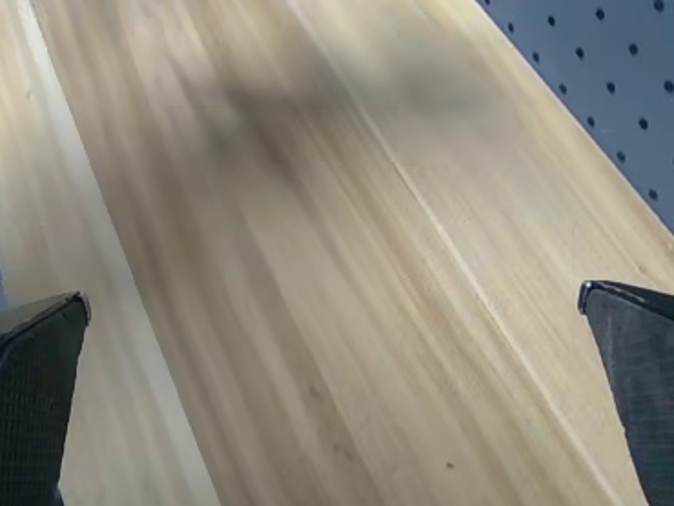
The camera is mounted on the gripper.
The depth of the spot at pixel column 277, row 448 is 11.0 inches.
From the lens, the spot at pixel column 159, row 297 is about 12.0 inches away.
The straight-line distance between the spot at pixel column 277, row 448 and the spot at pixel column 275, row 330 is 1.9 inches.
